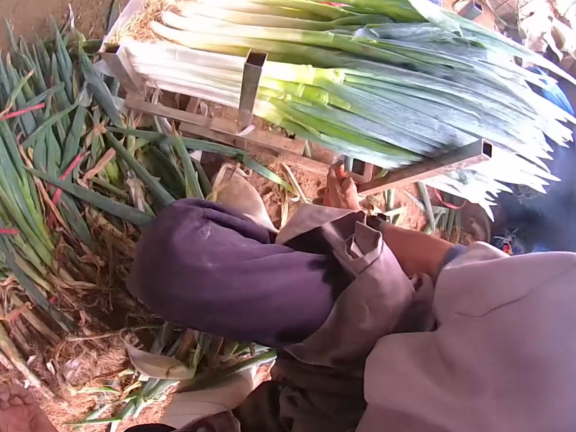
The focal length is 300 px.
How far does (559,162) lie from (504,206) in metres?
0.256

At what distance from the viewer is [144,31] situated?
0.443 m

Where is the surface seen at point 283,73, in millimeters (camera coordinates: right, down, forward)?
(-9, -212, 406)

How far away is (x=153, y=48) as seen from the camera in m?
0.406

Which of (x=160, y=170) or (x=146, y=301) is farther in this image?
(x=160, y=170)

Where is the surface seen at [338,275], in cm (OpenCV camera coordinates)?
(6.8, 8.1, 39.5)

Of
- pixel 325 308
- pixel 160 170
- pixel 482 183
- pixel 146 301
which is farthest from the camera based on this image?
pixel 160 170

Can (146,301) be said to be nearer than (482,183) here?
Yes

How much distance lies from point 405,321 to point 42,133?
32.92 inches

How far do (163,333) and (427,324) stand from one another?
522mm

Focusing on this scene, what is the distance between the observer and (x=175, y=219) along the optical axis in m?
0.268

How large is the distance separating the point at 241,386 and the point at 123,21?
78.6 centimetres

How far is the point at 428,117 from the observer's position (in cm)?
40.3

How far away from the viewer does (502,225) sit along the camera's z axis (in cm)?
83.0

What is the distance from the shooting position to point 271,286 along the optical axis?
0.917 ft

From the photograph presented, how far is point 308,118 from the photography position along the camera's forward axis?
0.496 metres

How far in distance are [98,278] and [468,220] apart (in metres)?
1.066

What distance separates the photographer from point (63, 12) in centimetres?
66.5

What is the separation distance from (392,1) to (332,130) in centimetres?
29.6

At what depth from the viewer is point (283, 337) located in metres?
0.312

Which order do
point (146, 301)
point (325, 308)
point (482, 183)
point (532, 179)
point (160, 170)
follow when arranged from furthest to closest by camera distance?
point (160, 170), point (482, 183), point (532, 179), point (325, 308), point (146, 301)

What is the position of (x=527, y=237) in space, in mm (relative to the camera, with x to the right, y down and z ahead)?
(740, 90, 699)

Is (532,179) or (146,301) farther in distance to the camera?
(532,179)
